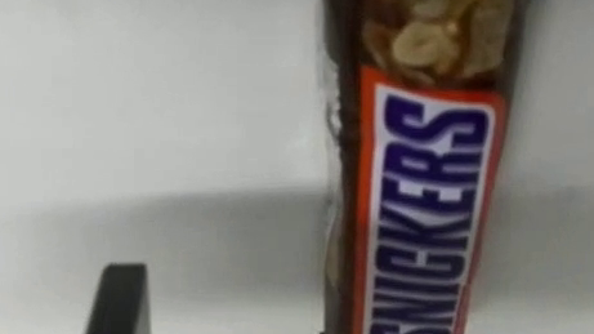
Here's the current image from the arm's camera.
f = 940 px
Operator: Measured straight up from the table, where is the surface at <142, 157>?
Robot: 0 millimetres
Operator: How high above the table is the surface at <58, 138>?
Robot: 0 millimetres
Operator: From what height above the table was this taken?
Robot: 136 millimetres
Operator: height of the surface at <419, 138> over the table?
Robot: 18 millimetres
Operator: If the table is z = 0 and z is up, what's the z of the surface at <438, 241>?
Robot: 18 millimetres
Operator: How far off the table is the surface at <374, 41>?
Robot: 15 millimetres
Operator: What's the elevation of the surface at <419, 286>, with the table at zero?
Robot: 18 millimetres
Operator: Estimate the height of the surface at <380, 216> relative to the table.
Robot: 18 millimetres
